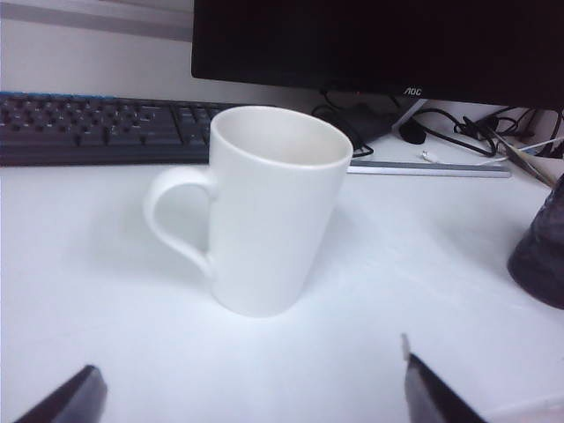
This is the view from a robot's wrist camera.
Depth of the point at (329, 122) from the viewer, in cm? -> About 51.2 cm
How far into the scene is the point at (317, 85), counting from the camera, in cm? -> About 46.4 cm
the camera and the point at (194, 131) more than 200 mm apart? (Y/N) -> Y
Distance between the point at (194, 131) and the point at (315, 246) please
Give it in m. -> About 0.248 m
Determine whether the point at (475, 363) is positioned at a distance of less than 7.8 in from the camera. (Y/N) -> N
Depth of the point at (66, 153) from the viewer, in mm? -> About 372 mm
